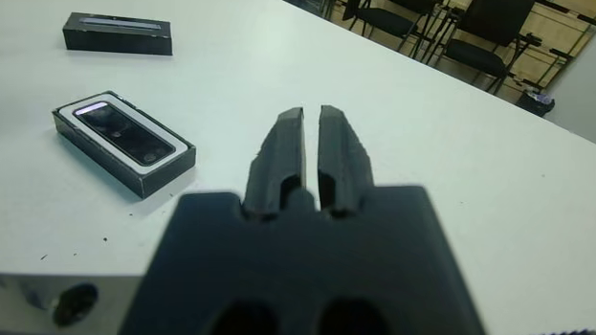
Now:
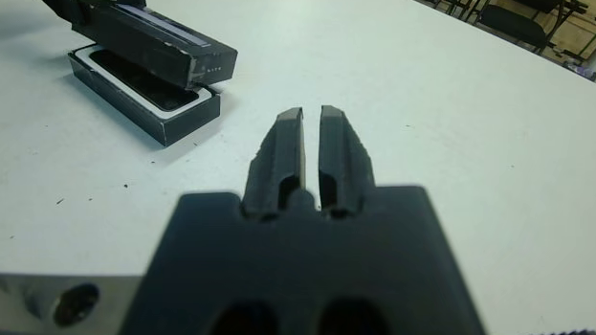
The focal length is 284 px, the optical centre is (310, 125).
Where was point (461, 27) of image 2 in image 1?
[422, 69]
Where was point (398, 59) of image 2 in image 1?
[362, 103]
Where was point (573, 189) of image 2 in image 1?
[516, 221]
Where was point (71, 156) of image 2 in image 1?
[54, 212]
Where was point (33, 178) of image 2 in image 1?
[19, 234]
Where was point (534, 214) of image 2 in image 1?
[479, 247]
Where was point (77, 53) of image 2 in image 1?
[61, 110]
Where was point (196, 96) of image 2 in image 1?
[173, 149]
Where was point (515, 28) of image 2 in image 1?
[477, 60]
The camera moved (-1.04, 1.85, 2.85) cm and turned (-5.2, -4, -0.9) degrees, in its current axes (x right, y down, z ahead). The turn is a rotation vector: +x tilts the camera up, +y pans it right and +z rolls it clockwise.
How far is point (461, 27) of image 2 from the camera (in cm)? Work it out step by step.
In image 1: (422, 69)
Lens distortion: small
Corrected for the turn = (422, 69) rotated by (5.2, 4, 0.9) degrees = (450, 41)
Parallax in y = 41 - 27 = 14 px
Pixels from centre = 41 - 125 = -84 px
Depth = (focal length · move down - pixels from centre · move ahead) / parallax = (284 · 1.85 - (-84) · 2.85) / 14 = (525.4 - (-239.4)) / 14 = 764.8 / 14 = 54.6 cm
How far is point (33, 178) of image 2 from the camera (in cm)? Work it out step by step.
In image 1: (19, 234)
Lens distortion: too large to triangulate
Estimated depth ≈ 15.7 cm
